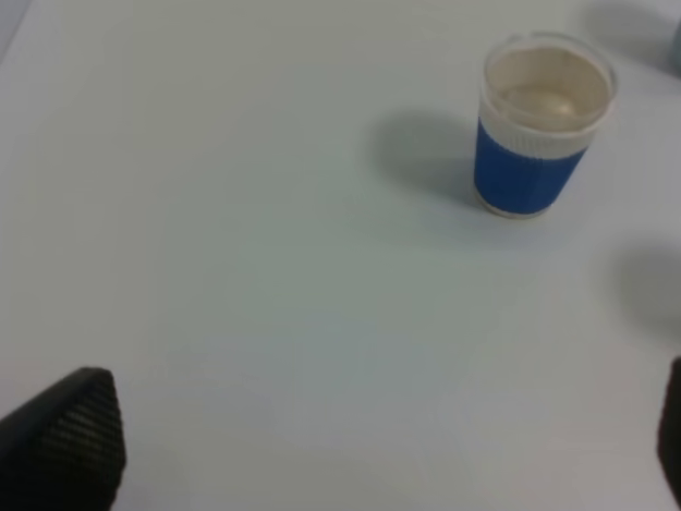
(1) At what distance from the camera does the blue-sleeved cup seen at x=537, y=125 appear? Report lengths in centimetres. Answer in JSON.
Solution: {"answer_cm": 34.6}
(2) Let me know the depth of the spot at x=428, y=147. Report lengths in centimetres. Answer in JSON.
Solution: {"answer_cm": 46.9}
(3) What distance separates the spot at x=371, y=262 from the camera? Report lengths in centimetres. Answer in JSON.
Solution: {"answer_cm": 41.0}
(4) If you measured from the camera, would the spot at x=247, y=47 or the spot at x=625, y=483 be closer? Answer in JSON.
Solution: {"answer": "spot at x=625, y=483"}
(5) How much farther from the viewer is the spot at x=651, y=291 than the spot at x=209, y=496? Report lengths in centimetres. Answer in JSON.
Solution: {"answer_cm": 7.4}
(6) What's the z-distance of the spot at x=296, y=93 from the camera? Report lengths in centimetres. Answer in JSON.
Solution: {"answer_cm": 50.1}
